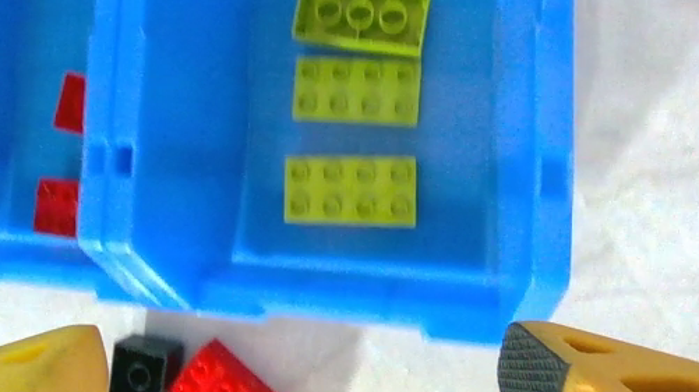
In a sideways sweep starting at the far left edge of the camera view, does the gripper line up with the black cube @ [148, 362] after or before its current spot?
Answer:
Before
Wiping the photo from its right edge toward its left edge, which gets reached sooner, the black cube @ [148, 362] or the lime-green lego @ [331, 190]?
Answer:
The lime-green lego
